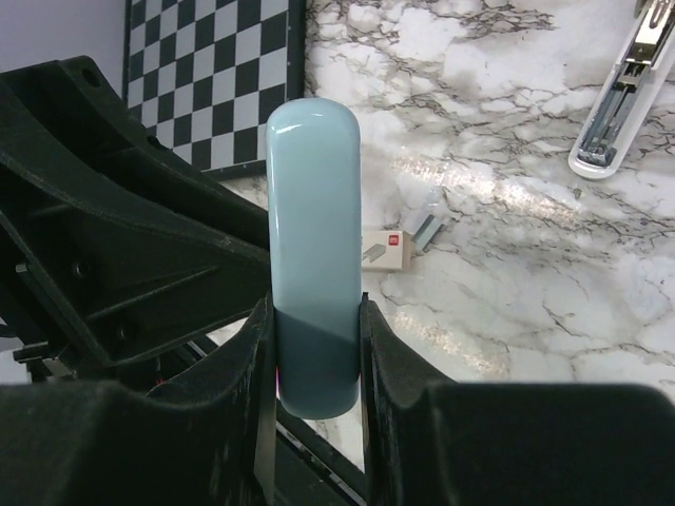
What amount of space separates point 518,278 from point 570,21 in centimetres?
17.9

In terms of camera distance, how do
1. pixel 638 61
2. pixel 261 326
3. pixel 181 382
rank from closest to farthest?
pixel 181 382, pixel 261 326, pixel 638 61

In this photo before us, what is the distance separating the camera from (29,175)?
0.380ft

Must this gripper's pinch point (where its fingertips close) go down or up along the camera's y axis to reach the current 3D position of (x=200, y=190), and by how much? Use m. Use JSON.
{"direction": "up", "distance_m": 0.046}

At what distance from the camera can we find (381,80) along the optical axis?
36.1cm

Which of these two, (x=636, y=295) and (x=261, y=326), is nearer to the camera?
(x=261, y=326)

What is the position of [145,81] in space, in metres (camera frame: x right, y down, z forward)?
(-0.255, -0.227, 0.535)

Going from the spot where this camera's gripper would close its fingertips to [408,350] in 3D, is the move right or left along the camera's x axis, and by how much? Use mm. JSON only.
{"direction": "right", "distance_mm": 22}

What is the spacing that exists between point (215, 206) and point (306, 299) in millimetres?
69

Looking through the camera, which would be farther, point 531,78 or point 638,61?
point 531,78

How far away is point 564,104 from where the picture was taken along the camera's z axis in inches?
10.99

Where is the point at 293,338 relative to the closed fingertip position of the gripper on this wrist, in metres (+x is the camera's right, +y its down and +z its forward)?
(-0.008, 0.006, -0.021)

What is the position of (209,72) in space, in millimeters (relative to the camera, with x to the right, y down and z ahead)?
(-147, -205, 461)

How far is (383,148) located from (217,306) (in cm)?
24.2

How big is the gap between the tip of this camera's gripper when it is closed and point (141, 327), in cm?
7.3

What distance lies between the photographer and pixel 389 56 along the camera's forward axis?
35.7cm

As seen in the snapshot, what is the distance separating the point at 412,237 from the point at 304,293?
22.4 cm

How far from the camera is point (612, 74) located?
25.7cm

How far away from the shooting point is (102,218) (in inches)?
5.05

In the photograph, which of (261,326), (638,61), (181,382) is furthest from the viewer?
(638,61)

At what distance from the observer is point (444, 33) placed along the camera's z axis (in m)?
0.330

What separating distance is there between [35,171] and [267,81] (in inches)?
12.92

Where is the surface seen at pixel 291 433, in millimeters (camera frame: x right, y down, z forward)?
(-48, 177, 408)

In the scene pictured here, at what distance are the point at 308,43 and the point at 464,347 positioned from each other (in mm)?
322

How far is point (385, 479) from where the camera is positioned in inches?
2.57

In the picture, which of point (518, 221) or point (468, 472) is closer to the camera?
point (468, 472)

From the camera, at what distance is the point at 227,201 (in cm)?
16.9
